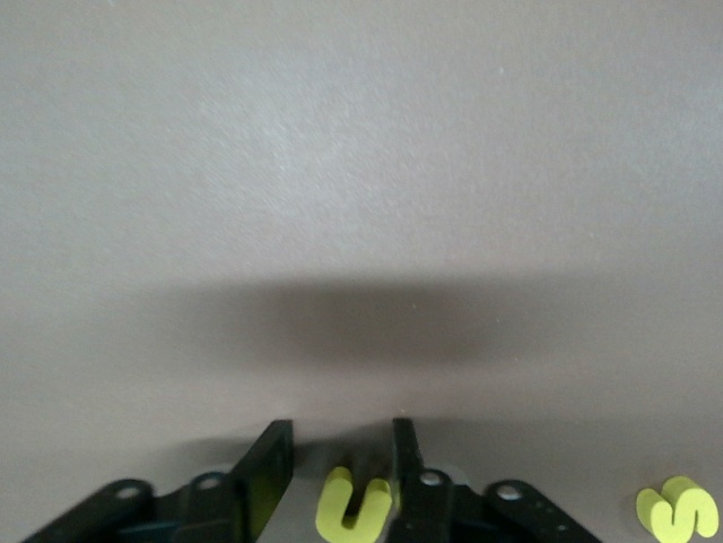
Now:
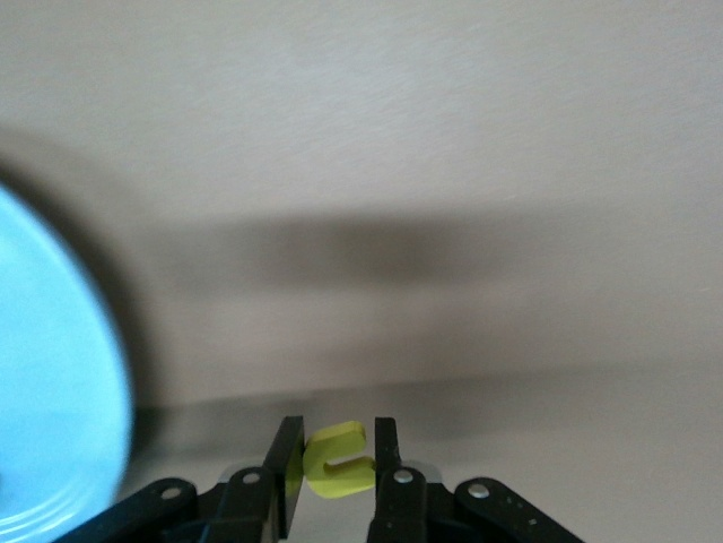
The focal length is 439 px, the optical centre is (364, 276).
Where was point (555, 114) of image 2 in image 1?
[219, 105]
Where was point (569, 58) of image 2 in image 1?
[229, 44]
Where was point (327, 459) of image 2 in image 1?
moved
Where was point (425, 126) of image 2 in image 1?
[71, 115]
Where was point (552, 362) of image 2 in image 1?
[246, 396]
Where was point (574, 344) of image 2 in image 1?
[270, 374]
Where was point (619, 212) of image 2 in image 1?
[305, 215]
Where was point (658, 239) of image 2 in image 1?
[354, 248]
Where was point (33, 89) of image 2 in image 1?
out of view
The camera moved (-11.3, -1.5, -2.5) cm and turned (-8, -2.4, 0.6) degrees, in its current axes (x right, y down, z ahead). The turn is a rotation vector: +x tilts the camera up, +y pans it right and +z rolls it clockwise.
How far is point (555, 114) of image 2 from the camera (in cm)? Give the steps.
Same point in image 1: (219, 105)
Lens distortion: small
Corrected for the turn = (219, 105) rotated by (8, 2.4, -0.6) degrees = (228, 34)
Disparity in x = 228 - 555 = -327 px
Pixels from centre = 228 - 364 = -136 px
Depth = (focal length * move right - pixels from centre * move ahead) / disparity = (439 * (-11.3) - (-136) * (-2.5)) / (-327) = (-4960.7 - 340) / (-327) = -5300.7 / (-327) = 16.2 cm
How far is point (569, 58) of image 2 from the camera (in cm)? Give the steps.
Same point in image 1: (229, 44)
Lens distortion: small
Corrected for the turn = (229, 44) rotated by (8, 2.4, -0.6) degrees = (235, -36)
Disparity in x = 235 - 569 = -334 px
Pixels from centre = 235 - 364 = -129 px
Depth = (focal length * move right - pixels from centre * move ahead) / disparity = (439 * (-11.3) - (-129) * (-2.5)) / (-334) = (-4960.7 - 322.5) / (-334) = -5283.2 / (-334) = 15.8 cm
